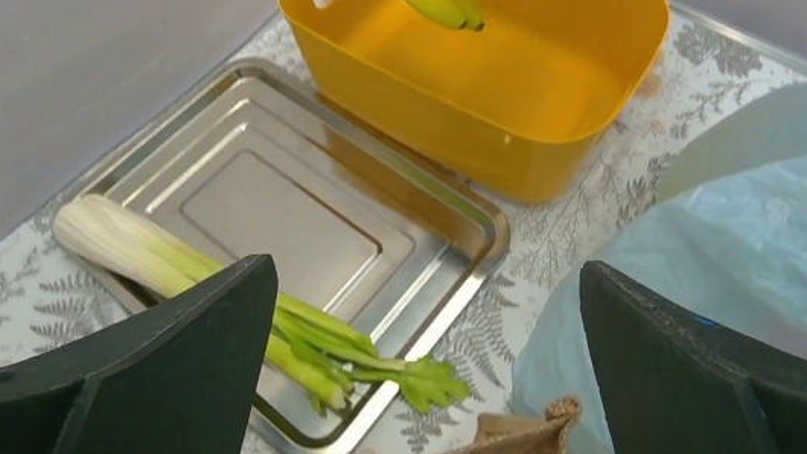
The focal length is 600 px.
Check the distance from my fingertips to the steel tray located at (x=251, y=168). Report lengths in cm. Roughly is fine. 45cm
Check the distance from my fingertips to the leek located at (x=312, y=346). Report lengths in cm. Roughly is fine. 33cm
Check the distance from my fingertips to the light-blue bag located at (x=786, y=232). Report lengths in cm. Roughly is fine. 17cm
